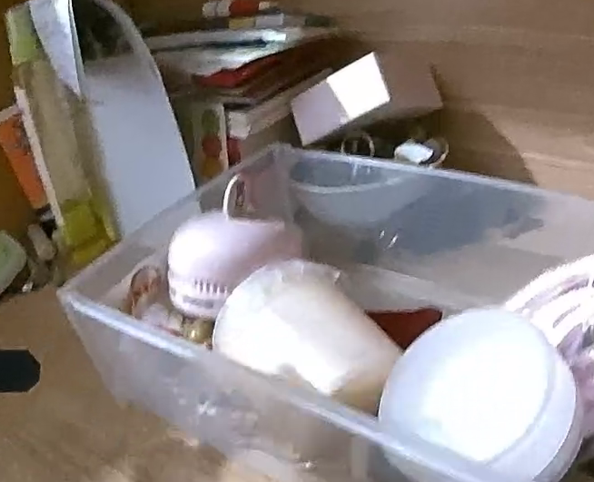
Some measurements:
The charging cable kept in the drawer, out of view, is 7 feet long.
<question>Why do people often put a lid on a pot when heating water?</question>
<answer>A lid traps heat, so the water boils sooner.</answer>
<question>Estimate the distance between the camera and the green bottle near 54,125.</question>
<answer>0.409m.</answer>
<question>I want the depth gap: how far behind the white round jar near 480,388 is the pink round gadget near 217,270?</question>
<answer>0.077m.</answer>
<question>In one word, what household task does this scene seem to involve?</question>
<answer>Tidying</answer>
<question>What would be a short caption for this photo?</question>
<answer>Clear bin of assorted items</answer>
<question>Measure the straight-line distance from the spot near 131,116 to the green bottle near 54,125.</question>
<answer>0.084m.</answer>
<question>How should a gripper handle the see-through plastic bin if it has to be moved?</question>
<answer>Keep it level and lift it slowly so that nothing inside tips out.</answer>
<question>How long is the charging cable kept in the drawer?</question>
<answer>The charging cable is 7 feet long.</answer>
